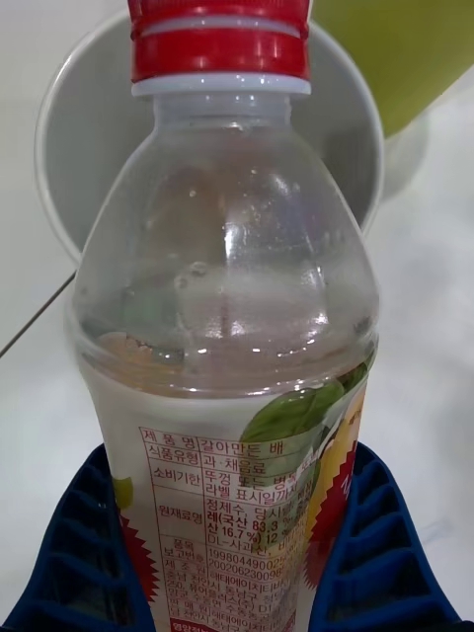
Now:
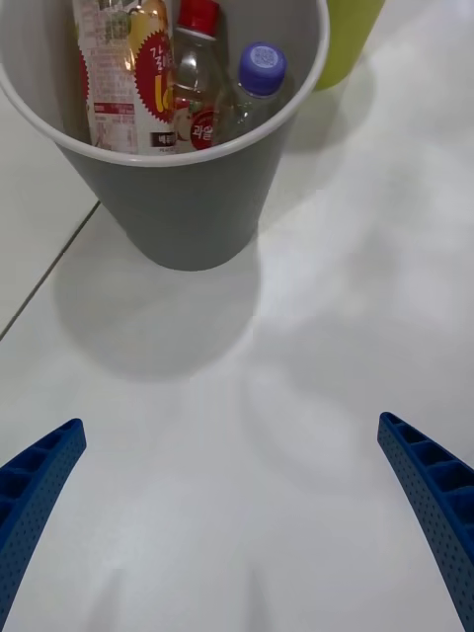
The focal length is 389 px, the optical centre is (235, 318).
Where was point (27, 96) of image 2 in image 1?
[67, 197]
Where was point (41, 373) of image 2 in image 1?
[45, 383]
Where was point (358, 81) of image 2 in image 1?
[413, 134]
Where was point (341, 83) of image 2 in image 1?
[394, 132]
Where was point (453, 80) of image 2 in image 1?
out of view
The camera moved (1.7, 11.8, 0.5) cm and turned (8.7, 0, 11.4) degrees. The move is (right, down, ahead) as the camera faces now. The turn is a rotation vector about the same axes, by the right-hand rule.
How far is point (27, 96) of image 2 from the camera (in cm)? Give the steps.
In image 1: (67, 197)
Lens distortion: small
Without the rotation = (67, 197) rotated by (-8.7, 0, -11.4) degrees = (57, 293)
Disparity in y = 293 - 96 = 197 px
Pixels from centre = 293 - 318 = -25 px
Depth = (focal length · move down - pixels from centre · move ahead) / disparity = (389 · 11.8 - (-25) · 0.5) / 197 = (4590.2 - (-12.5)) / 197 = 4602.7 / 197 = 23.4 cm
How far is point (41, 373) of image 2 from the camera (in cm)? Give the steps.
In image 1: (45, 383)
Lens distortion: small
Without the rotation = (45, 383) rotated by (-8.7, 0, -11.4) degrees = (60, 484)
Disparity in y = 484 - 373 = 111 px
Pixels from centre = 484 - 318 = 166 px
Depth = (focal length · move down - pixels from centre · move ahead) / disparity = (389 · 11.8 - 166 · 0.5) / 111 = (4590.2 - 83) / 111 = 4507.2 / 111 = 40.6 cm
